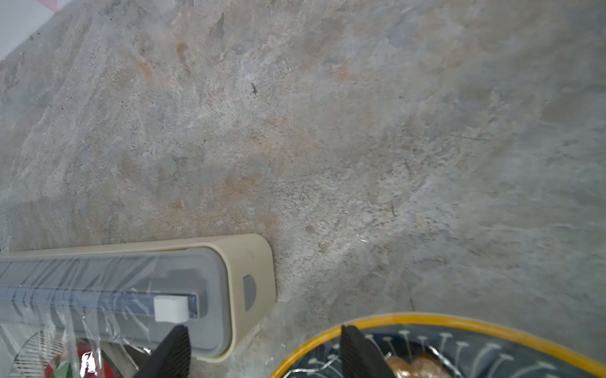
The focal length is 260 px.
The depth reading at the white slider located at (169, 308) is 12.3 centimetres.
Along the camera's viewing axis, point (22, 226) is 26.8 centimetres out.
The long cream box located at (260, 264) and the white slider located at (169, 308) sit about 5.6 centimetres from each other.
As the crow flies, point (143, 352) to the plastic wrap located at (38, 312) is 7.7 centimetres.
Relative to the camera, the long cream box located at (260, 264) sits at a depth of 15.8 centimetres.
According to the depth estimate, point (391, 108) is 16.1 centimetres from the camera.
